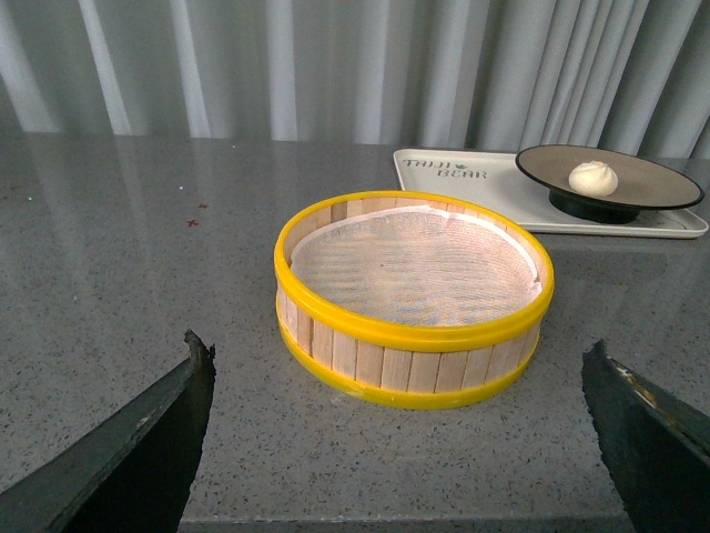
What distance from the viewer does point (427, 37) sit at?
0.713 metres

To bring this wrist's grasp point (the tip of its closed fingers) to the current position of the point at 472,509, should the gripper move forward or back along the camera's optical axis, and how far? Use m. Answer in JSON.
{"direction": "forward", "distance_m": 0.136}

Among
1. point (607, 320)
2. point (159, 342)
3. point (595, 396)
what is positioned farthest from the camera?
point (607, 320)

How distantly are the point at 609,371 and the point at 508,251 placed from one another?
1.038 ft

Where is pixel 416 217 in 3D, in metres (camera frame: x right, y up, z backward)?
(0.062, 0.056, -0.443)

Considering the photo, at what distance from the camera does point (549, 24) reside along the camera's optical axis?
659 mm

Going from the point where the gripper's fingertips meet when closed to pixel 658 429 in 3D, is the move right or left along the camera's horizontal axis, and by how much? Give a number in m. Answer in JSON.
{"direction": "right", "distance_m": 0.045}

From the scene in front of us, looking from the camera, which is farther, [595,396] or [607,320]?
[607,320]

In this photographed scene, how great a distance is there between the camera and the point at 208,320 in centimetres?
36.3

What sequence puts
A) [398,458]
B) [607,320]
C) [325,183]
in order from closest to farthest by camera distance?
[398,458], [607,320], [325,183]

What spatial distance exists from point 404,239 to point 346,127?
17.06 inches

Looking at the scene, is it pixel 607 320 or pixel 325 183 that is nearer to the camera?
pixel 607 320

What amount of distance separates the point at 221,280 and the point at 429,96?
1.744 feet

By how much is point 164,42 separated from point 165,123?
0.447ft

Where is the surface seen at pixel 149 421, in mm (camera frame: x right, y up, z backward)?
(-34, -24, -73)

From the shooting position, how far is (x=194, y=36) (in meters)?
0.683

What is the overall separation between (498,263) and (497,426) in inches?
6.26

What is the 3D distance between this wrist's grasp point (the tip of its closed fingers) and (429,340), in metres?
0.167

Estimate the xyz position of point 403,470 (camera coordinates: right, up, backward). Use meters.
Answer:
(0.028, -0.114, -0.256)

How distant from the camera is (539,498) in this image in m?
0.245

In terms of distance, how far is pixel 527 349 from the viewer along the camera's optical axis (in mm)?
312

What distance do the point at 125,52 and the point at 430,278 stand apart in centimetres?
65.3

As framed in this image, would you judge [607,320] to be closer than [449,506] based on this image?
No

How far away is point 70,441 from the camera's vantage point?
0.856 ft

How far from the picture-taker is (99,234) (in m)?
0.479

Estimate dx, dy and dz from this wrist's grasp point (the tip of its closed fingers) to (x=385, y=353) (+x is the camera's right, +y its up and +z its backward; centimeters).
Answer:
(1.0, -2.8, -17.2)

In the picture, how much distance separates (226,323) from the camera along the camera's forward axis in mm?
362
